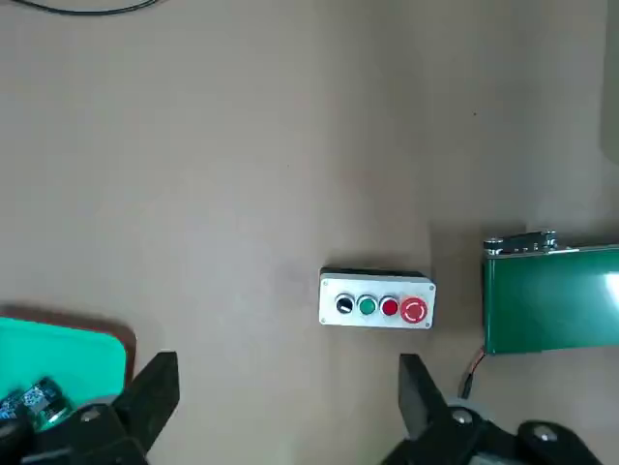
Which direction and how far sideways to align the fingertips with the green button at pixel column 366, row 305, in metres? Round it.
right by 0.08 m
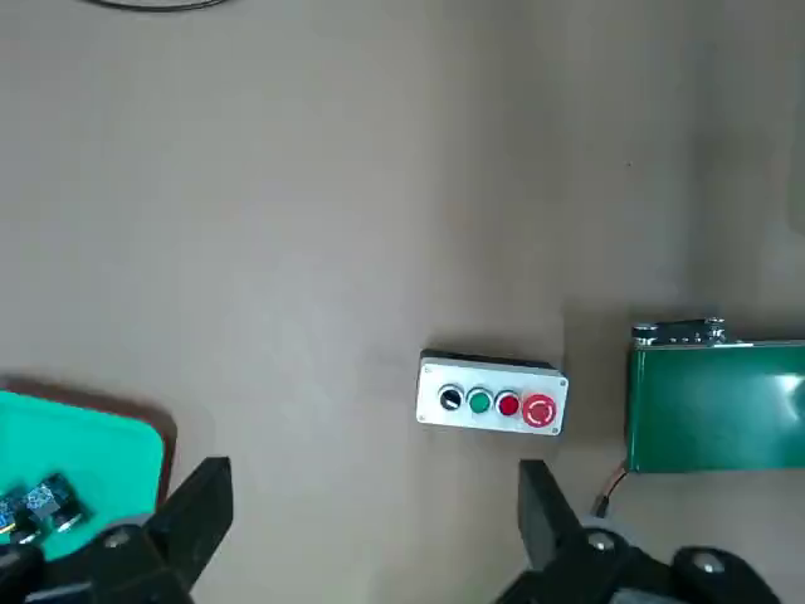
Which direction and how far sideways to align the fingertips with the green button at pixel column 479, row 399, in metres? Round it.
right by 0.09 m
